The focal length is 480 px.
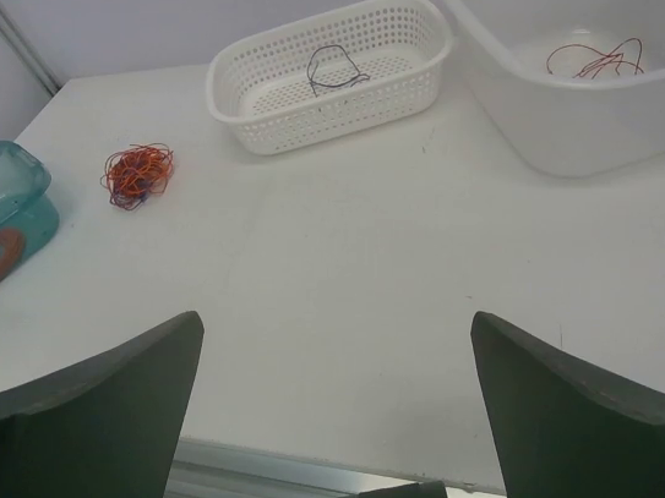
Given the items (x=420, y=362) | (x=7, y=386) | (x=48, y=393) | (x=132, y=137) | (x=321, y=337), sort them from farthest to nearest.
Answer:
1. (x=132, y=137)
2. (x=7, y=386)
3. (x=321, y=337)
4. (x=420, y=362)
5. (x=48, y=393)

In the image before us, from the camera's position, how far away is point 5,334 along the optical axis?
617mm

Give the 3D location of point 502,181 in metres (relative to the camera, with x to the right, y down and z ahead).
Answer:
(0.217, -0.086, 0.601)

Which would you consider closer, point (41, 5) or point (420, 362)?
point (420, 362)

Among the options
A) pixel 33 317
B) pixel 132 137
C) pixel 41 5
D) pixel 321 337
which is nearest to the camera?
pixel 321 337

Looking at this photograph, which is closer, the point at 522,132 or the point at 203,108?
the point at 522,132

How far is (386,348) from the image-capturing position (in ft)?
1.589

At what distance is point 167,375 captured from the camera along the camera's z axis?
0.376 feet

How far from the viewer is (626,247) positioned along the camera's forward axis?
0.501m

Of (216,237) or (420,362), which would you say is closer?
(420,362)

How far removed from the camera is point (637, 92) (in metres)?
0.456

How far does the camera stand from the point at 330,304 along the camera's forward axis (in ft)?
1.752

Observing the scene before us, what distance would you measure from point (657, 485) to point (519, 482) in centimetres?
5.1

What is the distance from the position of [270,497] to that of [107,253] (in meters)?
0.425

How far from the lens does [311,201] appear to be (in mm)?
650

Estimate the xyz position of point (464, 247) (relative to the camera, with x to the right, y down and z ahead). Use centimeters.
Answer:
(15.4, -0.2, 54.6)

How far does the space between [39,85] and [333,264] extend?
0.926m

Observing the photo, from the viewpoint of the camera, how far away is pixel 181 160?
0.776m

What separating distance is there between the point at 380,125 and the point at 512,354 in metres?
0.650

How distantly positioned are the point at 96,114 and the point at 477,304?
0.822m

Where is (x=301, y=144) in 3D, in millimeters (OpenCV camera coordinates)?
(-43, -156, 715)

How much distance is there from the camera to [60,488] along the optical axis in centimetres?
7.2

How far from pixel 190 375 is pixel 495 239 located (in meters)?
0.472
